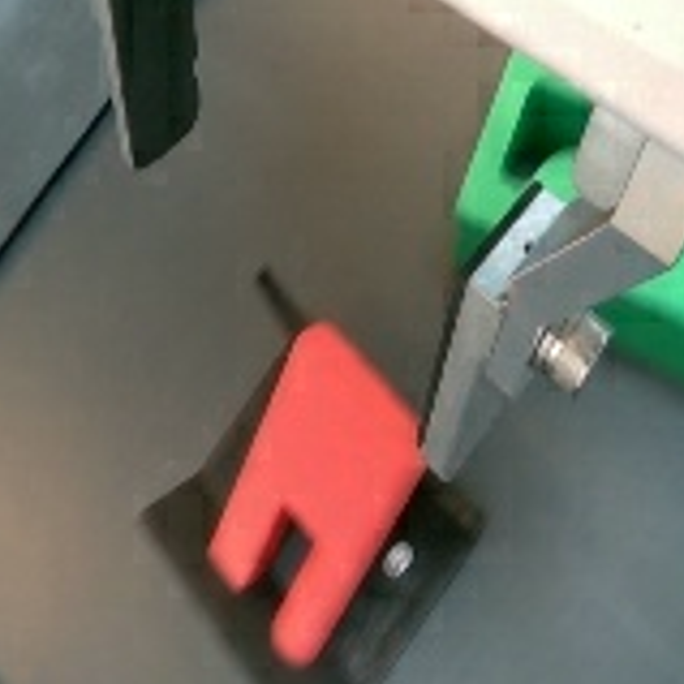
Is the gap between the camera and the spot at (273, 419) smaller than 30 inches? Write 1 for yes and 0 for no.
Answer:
1
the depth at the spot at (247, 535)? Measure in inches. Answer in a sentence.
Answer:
It's roughly 11.8 inches from the lens.
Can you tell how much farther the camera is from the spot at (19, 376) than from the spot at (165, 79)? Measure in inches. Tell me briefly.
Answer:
8.9 inches behind.
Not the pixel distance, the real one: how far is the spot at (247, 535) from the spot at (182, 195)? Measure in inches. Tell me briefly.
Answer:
About 6.5 inches apart.
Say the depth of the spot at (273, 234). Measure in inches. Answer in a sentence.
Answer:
The depth is 14.7 inches.
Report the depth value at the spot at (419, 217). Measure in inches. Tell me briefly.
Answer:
Roughly 14.3 inches from the viewpoint.
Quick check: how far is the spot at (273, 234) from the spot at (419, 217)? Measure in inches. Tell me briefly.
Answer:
Just about 3.1 inches.
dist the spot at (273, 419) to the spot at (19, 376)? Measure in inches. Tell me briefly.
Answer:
approx 7.4 inches
